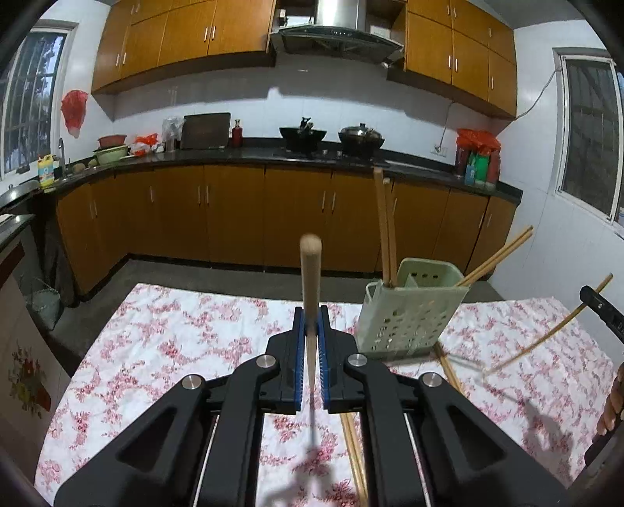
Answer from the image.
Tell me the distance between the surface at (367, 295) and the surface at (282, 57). 1.97 meters
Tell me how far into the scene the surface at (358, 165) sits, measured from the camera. 1.32 meters
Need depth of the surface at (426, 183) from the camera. 1.36 meters
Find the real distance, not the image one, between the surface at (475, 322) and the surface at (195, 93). 2.27 meters
